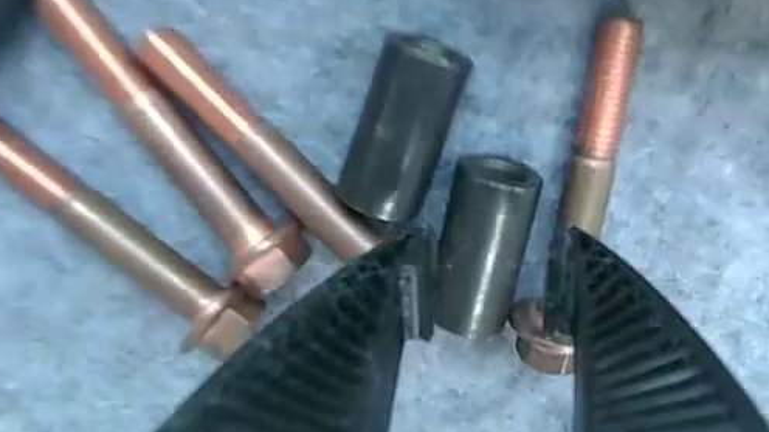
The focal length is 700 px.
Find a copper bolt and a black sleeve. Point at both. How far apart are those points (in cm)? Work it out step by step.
Copper bolt: pixel (591, 155), depth ≈ 14.1 cm
Black sleeve: pixel (487, 231), depth ≈ 13.7 cm
Difference in the image plane ≈ 2.6 cm
Depth difference = 14.1 - 13.7 = 0.4 cm
Distance = sqrt(difference in the image plane^2 + depth difference^2) = sqrt(2.6^2 + 0.4^2) = 2.6 cm
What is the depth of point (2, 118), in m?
0.152
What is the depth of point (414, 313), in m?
0.115
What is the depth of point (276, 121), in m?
0.150
